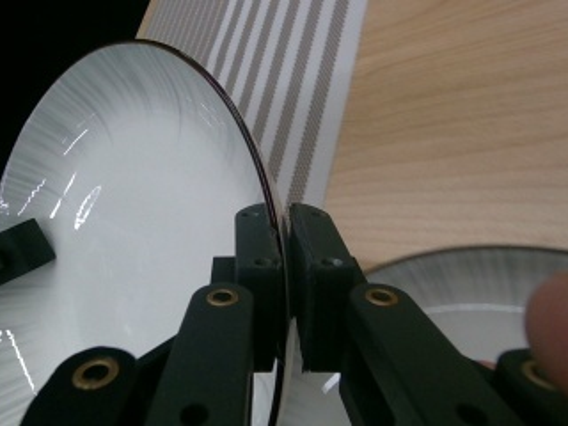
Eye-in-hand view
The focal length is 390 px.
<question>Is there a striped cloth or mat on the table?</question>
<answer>Yes, there is a grey and white striped one near the top of the photo.</answer>
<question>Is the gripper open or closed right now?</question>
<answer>It is closed, with its jaws pinching the rim of a white dish.</answer>
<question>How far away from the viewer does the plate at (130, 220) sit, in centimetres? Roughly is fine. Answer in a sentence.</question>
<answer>Measured from the camera, the plate at (130, 220) is 17 cm away.</answer>
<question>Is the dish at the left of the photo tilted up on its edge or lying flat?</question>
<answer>It is tilted up on its edge.</answer>
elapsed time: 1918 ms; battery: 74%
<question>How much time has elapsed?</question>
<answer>1918 ms</answer>
